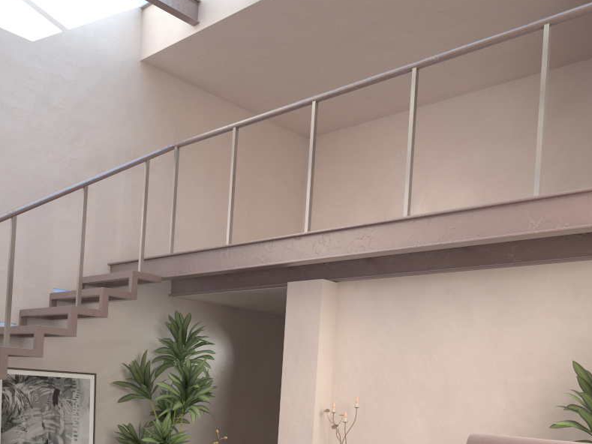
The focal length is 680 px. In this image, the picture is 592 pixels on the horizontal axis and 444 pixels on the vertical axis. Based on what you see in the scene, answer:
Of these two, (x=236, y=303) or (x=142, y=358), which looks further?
(x=236, y=303)

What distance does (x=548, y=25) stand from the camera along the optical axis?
3.95m

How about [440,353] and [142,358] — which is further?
[142,358]

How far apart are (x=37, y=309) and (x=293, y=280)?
7.04ft

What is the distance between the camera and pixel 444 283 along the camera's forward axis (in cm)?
485

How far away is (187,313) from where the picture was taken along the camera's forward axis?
7.31 meters

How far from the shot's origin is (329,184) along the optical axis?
8519mm

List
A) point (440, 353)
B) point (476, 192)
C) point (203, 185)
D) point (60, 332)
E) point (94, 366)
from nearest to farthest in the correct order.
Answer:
1. point (440, 353)
2. point (60, 332)
3. point (94, 366)
4. point (476, 192)
5. point (203, 185)

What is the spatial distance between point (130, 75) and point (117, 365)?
281 centimetres

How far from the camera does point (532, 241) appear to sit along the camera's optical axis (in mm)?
4426

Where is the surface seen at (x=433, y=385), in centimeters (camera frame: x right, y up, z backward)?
(98, -114, -470)

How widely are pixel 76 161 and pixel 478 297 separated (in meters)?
3.99

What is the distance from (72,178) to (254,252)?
2.27 metres

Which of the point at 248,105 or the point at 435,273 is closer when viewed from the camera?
the point at 435,273

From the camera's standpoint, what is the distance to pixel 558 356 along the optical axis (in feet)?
13.5

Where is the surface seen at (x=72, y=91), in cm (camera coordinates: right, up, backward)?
(-201, 112, -683)

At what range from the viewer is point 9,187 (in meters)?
6.25

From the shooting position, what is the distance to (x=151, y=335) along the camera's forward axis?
6954 millimetres

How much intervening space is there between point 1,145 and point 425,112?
4150mm

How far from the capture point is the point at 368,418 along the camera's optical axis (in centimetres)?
504

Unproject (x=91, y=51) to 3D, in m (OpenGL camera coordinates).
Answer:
(-1.87, 1.50, -7.03)

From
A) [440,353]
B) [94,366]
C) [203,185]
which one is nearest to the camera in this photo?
[440,353]

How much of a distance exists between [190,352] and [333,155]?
313 centimetres
